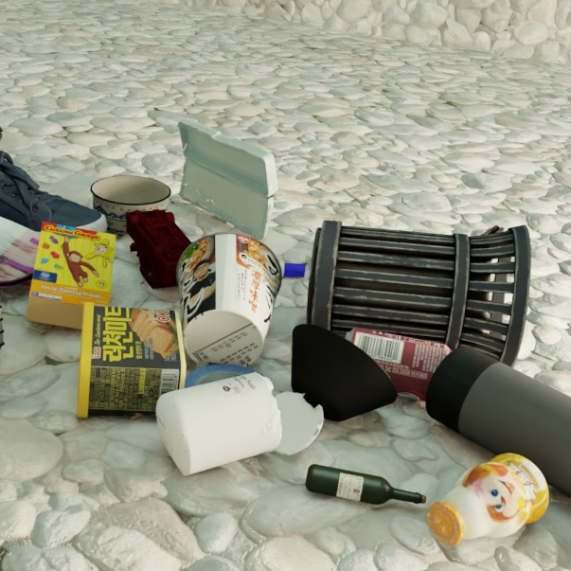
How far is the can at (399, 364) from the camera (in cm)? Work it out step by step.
Edge pixels: (347, 336), (440, 363)
Actual span: about 10.3 cm
Span in pixels = sqrt((440 - 347)^2 + (363 - 336)^2) = 97 px
Focal length: about 870 px
Depth = focal length * actual span / span in pixels = 870 * 10.3 / 97 = 92.4 cm
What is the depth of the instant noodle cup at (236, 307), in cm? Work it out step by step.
Edge pixels: (231, 233), (231, 364)
Actual span: about 14.6 cm
Span in pixels = 364 - 233 = 131 px
Depth = focal length * actual span / span in pixels = 870 * 14.6 / 131 = 97.0 cm
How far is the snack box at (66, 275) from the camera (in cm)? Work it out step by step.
Edge pixels: (81, 228), (64, 327)
Actual span: about 11.8 cm
Span in pixels = sqrt((81 - 64)^2 + (327 - 228)^2) = 100 px
Depth = focal length * actual span / span in pixels = 870 * 11.8 / 100 = 102.7 cm
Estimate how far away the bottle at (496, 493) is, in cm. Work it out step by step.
Edge pixels: (430, 529), (545, 476)
Actual span: about 10.7 cm
Span in pixels = sqrt((545 - 430)^2 + (529 - 476)^2) = 127 px
Depth = focal length * actual span / span in pixels = 870 * 10.7 / 127 = 73.3 cm
